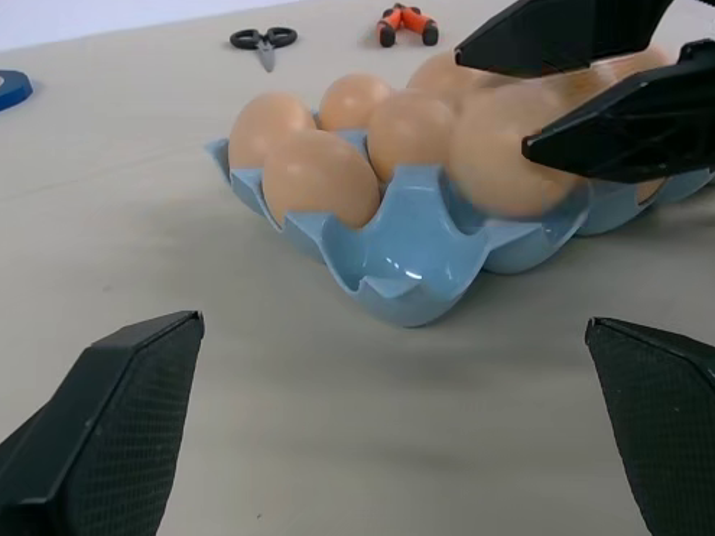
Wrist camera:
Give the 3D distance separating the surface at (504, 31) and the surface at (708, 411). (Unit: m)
The distance is about 0.173 m.
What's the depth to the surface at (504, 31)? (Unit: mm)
Close to 208 mm.
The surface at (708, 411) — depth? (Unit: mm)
Roughly 70 mm.
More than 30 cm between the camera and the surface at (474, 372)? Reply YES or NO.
NO
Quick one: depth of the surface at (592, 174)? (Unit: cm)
The depth is 16.8 cm.
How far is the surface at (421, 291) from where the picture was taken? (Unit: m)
Depth: 0.186 m.
